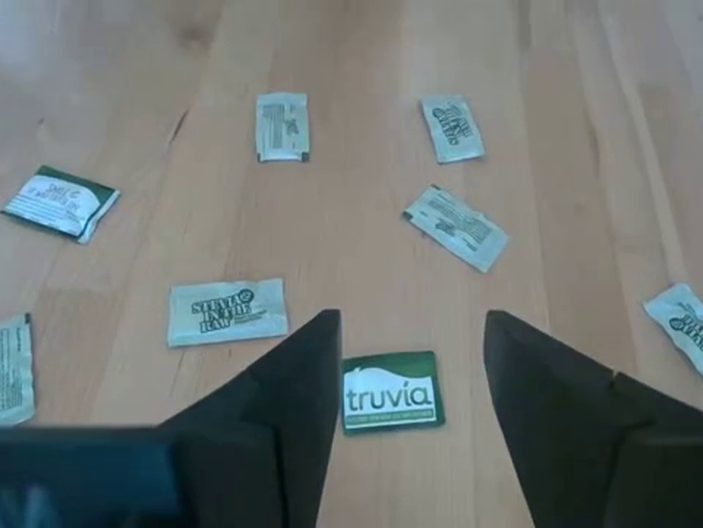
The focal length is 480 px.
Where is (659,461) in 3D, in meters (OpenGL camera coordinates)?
(0.034, -0.021, -0.051)

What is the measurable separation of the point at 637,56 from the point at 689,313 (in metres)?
0.231

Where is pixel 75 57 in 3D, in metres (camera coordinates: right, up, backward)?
(-0.200, 0.149, -0.345)

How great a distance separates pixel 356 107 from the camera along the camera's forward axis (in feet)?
1.110

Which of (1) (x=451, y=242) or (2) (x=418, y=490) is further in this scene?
(1) (x=451, y=242)

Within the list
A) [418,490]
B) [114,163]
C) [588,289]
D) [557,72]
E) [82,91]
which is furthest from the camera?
[557,72]

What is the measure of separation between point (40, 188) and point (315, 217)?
16.7cm

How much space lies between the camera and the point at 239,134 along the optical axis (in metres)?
0.321

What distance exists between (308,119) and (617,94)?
24.0cm

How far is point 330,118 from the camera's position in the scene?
0.332 m

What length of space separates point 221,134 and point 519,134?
0.207 meters

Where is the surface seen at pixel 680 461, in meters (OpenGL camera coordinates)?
(0.034, -0.020, -0.048)

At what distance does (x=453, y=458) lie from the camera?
23.3cm

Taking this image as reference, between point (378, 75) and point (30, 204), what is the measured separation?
0.810ft

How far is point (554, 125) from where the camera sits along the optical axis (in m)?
0.343

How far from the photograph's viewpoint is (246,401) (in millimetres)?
65

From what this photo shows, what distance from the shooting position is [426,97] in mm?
346

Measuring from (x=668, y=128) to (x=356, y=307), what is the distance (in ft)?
0.914

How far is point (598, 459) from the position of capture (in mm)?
62

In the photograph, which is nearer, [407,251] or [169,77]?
[407,251]

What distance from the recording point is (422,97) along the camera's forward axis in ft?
1.132

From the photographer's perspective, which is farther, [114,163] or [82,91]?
[82,91]

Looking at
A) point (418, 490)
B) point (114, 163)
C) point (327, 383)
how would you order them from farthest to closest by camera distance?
point (114, 163), point (418, 490), point (327, 383)
